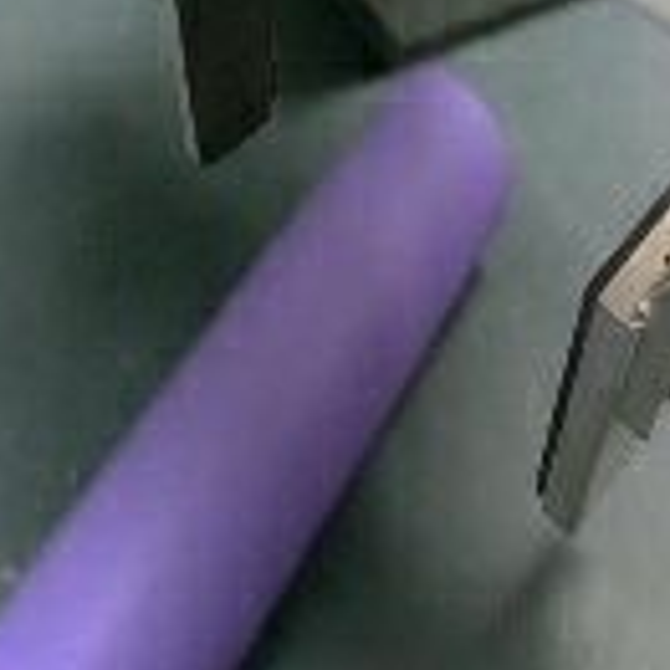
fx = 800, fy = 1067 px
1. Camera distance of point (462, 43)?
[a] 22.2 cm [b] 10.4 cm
[a]
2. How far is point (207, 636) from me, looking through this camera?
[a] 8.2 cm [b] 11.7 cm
[b]
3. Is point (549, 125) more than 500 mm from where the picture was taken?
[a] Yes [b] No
[b]
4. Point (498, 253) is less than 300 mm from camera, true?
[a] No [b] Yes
[b]
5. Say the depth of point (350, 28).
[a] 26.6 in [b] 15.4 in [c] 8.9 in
[c]
